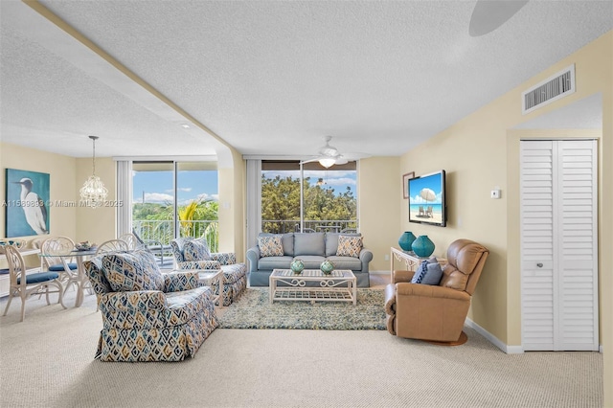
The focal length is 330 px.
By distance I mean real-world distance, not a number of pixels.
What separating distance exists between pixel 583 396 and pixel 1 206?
25.4ft

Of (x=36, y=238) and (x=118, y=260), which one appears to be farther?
(x=36, y=238)

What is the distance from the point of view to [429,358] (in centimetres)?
308

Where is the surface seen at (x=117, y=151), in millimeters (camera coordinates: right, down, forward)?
(-3699, -1021, 6531)

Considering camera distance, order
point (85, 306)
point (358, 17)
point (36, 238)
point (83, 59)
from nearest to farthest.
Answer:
point (358, 17)
point (83, 59)
point (85, 306)
point (36, 238)

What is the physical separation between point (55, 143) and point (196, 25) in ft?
16.4

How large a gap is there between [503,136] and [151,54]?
3182 millimetres

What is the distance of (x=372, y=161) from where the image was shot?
23.5ft

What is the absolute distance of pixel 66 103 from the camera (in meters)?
3.57

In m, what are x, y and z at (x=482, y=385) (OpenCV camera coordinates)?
(1.38, 1.42, 2.62)

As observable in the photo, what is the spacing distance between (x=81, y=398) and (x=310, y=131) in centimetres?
384

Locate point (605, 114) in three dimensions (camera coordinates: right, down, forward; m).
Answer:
(1.90, -0.57, 2.12)

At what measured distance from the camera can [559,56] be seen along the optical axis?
8.07 feet

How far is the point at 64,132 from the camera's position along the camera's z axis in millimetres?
4824

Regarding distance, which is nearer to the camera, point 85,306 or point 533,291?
point 533,291

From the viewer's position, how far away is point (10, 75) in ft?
9.16

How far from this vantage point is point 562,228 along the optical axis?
3.24 meters

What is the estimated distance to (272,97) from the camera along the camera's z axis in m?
3.34

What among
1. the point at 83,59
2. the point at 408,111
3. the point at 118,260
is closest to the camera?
the point at 83,59

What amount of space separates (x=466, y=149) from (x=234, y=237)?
4.28 m

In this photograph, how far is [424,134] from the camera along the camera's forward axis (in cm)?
500

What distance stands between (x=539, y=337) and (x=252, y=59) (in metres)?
3.65

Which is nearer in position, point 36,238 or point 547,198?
point 547,198
